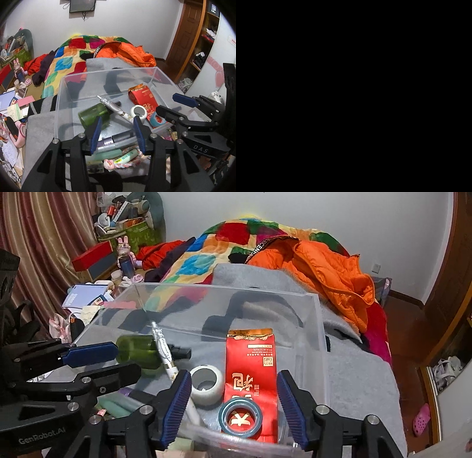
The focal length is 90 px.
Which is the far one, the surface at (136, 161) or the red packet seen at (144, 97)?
The red packet seen at (144, 97)
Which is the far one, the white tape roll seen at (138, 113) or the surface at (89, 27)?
The surface at (89, 27)
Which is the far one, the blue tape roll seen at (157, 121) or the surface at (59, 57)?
The surface at (59, 57)
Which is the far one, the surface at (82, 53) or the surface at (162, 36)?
The surface at (162, 36)
